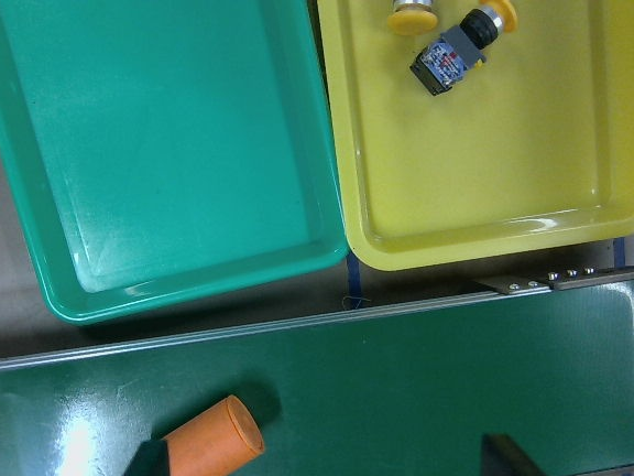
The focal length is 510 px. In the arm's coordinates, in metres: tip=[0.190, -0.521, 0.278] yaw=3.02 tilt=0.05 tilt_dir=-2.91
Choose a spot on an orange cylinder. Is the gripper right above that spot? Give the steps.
Orange cylinder: at (221, 440)
Going straight down, the gripper lands at: (288, 321)
Gap right in the image ≈ -0.049 m
Gap up in the image ≈ -0.076 m
Image right, in the arm's axes = (cos(yaw), sin(yaw)) = (cos(3.02), sin(3.02)) = (-0.993, 0.121)
Image up, in the arm's axes = (-sin(yaw), cos(yaw)) = (-0.121, -0.993)
Move = gap right × image right + gap up × image up = -0.049 × (-0.993, 0.121) + (-0.076) × (-0.121, -0.993) = (0.058, 0.070) m
Goal = tip + move = (0.190, -0.521) + (0.058, 0.070) = (0.248, -0.451) m
Distance to move = √(0.058² + 0.070²) = 0.091 m
Lined up (within 0.02 m)? 0.091 ≥ 0.02, so no
